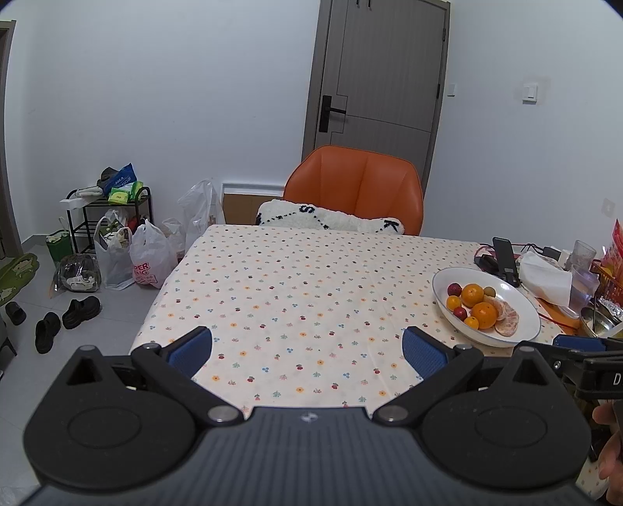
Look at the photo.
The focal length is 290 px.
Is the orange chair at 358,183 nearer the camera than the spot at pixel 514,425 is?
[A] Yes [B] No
[B]
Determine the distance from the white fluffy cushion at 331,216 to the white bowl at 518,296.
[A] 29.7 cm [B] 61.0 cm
[B]
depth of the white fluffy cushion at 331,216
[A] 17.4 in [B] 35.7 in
[B]
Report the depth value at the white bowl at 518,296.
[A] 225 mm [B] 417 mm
[B]
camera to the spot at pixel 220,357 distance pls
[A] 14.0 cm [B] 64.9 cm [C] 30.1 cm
[C]
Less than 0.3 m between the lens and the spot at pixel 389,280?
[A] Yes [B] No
[B]
